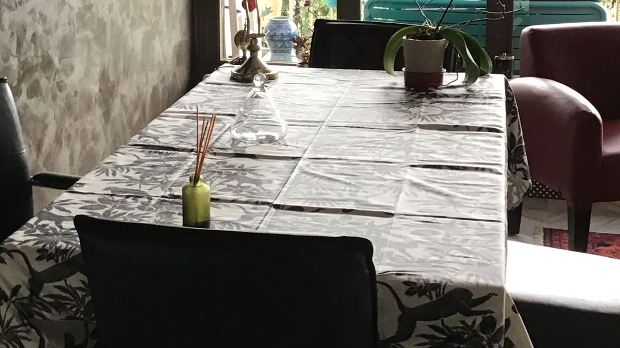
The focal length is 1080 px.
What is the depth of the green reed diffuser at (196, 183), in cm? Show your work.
Edges: (198, 110), (191, 226)
Real span ≈ 21.6 cm
Span in pixels = sqrt((198 - 191)^2 + (226 - 110)^2) = 116 px
Distance = focal length * real span / span in pixels = 1080 * 21.6 / 116 = 201.1 cm
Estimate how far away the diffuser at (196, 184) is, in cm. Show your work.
Edges: (198, 110), (191, 226)
Real span ≈ 21.4 cm
Span in pixels = sqrt((198 - 191)^2 + (226 - 110)^2) = 116 px
Distance = focal length * real span / span in pixels = 1080 * 21.4 / 116 = 199.2 cm
